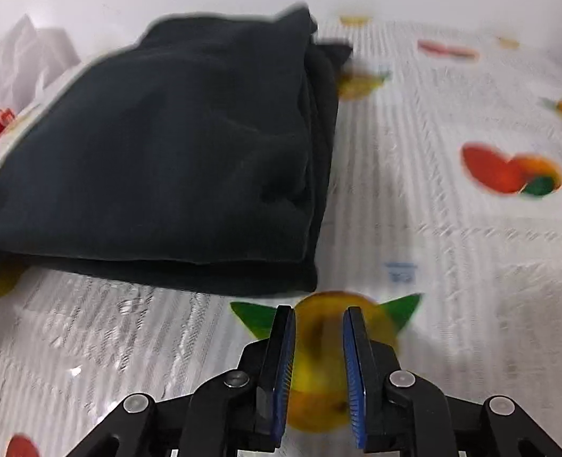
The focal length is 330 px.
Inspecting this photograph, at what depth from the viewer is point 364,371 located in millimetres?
80

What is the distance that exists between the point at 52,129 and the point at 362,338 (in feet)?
0.767

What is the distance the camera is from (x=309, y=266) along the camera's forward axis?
0.149 meters

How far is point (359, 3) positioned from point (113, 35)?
0.473m

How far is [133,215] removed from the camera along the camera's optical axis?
13.6 centimetres

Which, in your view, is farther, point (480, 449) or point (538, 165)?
point (538, 165)

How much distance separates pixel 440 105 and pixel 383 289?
0.189 m

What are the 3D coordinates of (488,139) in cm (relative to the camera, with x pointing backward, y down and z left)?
(-21.4, -7.0, -15.8)

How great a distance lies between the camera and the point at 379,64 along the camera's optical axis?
12.24 inches

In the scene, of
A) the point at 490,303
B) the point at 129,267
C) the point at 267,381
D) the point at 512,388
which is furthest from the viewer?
the point at 129,267

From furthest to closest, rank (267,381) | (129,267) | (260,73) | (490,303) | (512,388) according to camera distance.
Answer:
1. (260,73)
2. (129,267)
3. (490,303)
4. (512,388)
5. (267,381)

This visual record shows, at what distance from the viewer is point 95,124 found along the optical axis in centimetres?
17.1

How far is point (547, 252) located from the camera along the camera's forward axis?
0.478 feet

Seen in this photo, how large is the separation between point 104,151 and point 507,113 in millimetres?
317

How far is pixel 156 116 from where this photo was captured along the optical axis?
0.163 meters

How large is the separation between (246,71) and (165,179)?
0.311 ft

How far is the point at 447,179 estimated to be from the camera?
191mm

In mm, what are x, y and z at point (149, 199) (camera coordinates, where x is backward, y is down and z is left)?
(-137, -13, 58)

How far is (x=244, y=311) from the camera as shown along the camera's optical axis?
15.2 centimetres

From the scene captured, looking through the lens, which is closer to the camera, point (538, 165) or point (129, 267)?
point (129, 267)

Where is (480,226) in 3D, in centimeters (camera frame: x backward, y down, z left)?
(-16.4, -0.2, -11.2)

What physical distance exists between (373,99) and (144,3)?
0.501 m

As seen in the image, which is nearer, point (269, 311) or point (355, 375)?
point (355, 375)
